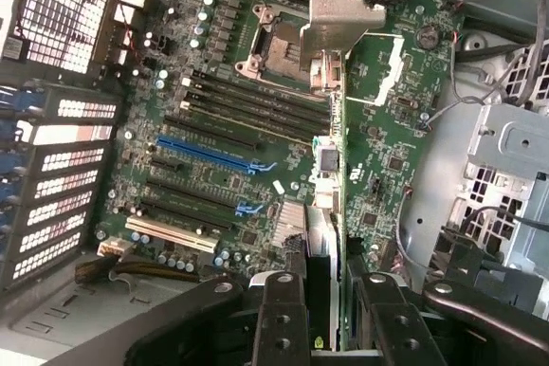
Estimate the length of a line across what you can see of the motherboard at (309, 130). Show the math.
True span: about 28.9 cm
Endpoints: (124, 80), (419, 160)
Span in the image = sqrt((419 - 124)^2 + (160 - 80)^2) = 306 px
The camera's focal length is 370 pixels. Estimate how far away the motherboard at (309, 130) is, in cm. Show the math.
Depth = focal length * true span / span in the image = 370 * 28.9 / 306 = 34.9 cm
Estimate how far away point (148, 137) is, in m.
0.352
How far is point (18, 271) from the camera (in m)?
0.267
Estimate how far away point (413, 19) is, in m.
0.354
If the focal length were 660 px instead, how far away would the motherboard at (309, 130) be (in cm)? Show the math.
Depth = focal length * true span / span in the image = 660 * 28.9 / 306 = 62.3 cm
